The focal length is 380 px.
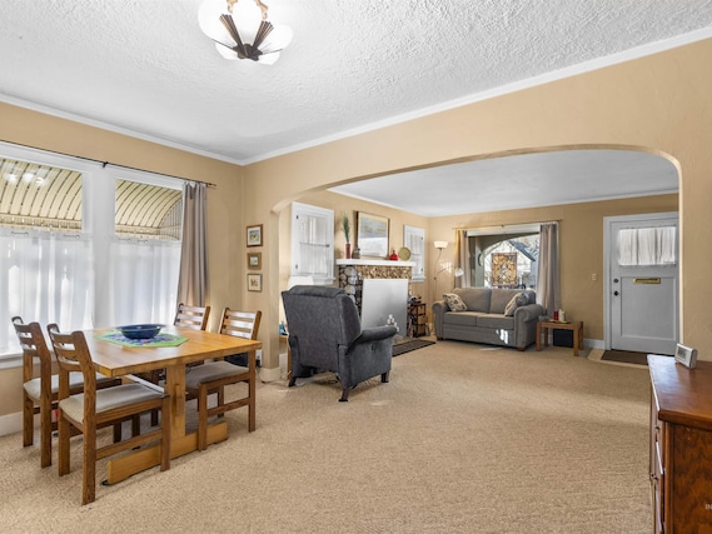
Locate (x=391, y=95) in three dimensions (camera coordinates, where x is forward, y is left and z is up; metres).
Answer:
(2.85, -0.27, 1.30)

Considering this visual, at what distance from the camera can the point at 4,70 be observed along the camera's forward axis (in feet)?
8.45

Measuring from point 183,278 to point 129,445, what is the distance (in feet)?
6.76

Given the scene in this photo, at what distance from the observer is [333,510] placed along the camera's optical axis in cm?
195

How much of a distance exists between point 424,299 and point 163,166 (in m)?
5.79

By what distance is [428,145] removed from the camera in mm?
3046

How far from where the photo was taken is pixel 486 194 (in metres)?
6.07

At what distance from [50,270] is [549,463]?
403 cm

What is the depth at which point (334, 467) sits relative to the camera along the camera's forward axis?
2385mm

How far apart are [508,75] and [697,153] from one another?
1184mm

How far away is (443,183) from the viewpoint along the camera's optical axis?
538 cm

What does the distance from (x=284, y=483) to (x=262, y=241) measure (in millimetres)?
2758

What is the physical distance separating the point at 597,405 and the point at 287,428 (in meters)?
2.83

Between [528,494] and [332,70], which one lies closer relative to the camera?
[528,494]

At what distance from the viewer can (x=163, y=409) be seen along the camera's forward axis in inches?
92.9

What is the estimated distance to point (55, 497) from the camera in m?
2.10

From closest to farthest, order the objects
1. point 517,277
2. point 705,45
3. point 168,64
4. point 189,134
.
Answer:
point 705,45, point 168,64, point 189,134, point 517,277

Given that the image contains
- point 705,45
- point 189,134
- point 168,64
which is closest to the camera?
point 705,45

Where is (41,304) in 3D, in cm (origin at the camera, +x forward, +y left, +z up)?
(313, 254, -30)

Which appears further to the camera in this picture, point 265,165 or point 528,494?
point 265,165

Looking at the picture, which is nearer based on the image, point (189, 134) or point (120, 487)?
point (120, 487)

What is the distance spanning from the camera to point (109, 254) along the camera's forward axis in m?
3.54

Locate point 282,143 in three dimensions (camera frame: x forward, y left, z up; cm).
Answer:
(397, 77, 129)
